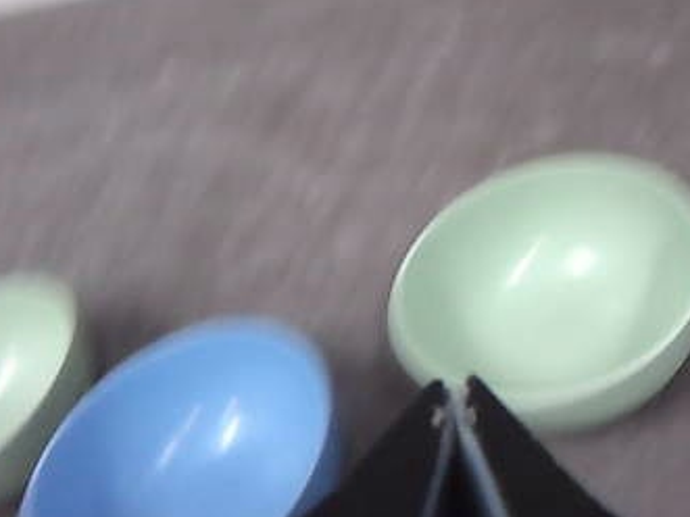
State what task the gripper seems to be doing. Probably picking up or arranging bowls
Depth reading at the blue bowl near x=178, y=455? Estimated at 45.5 cm.
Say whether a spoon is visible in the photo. No, there is no spoon in view.
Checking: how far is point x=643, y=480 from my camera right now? Looks like 35.8 cm.
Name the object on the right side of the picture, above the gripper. A pale green bowl
